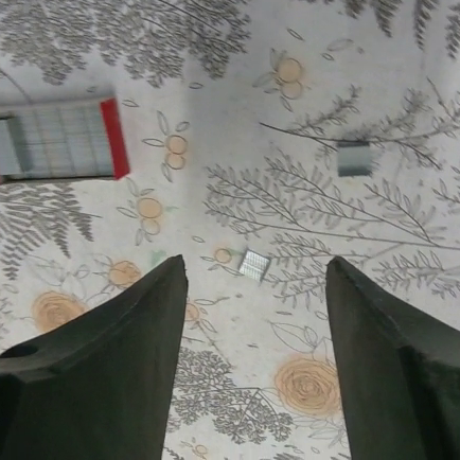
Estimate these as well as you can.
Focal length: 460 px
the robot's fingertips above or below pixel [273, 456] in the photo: Above
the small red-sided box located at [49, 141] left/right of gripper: Left
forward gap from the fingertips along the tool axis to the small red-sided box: 3.3 inches
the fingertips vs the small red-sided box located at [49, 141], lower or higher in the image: Lower
